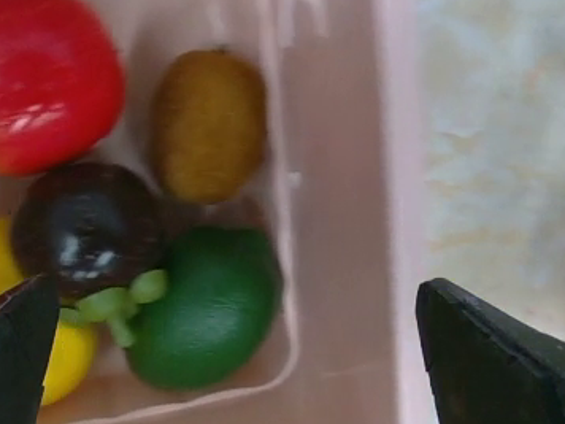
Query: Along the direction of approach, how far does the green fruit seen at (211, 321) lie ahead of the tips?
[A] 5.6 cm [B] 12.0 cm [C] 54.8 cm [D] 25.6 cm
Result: A
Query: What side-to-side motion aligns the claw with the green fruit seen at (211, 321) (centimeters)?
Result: 1.2 cm left
